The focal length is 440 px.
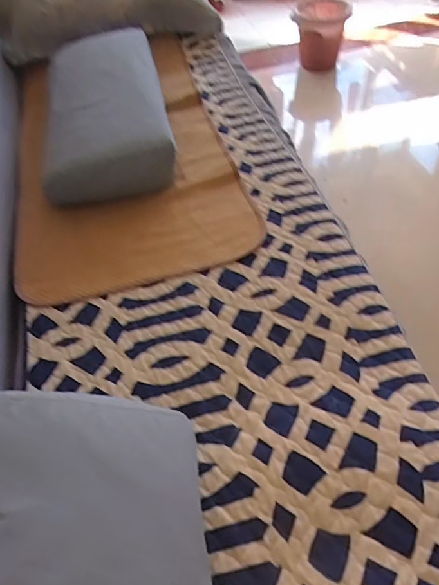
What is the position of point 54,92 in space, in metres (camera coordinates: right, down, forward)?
(-0.446, -0.540, 1.183)

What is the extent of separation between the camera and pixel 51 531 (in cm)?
46.4

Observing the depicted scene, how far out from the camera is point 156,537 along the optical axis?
0.513 meters

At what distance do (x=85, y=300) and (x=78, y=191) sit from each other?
0.317 meters

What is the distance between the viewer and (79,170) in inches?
40.60

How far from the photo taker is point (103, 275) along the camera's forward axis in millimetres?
939

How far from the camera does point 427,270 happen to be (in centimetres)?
201.2

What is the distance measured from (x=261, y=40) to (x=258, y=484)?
230.5 centimetres

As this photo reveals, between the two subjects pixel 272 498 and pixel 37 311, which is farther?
pixel 37 311

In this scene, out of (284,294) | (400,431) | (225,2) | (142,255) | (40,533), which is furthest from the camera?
(225,2)

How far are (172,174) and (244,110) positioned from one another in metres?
0.376

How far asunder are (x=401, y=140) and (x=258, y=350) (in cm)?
171.1

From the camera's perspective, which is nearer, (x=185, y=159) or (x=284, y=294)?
(x=284, y=294)

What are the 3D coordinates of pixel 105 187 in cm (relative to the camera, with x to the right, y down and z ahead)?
(-27.8, -25.6, 106.6)

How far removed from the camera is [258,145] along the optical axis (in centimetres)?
118.6

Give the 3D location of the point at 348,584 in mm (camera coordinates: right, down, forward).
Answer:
(167, 379, 567)

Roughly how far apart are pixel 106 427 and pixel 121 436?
0.075 feet

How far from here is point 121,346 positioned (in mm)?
828

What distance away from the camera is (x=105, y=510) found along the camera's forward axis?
19.70 inches

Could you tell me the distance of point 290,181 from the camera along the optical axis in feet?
3.583

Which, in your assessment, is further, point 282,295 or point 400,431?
point 282,295

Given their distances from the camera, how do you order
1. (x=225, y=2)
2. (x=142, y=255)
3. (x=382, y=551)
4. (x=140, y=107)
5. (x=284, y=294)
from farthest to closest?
(x=225, y=2) → (x=140, y=107) → (x=142, y=255) → (x=284, y=294) → (x=382, y=551)

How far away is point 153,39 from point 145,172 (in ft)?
2.123
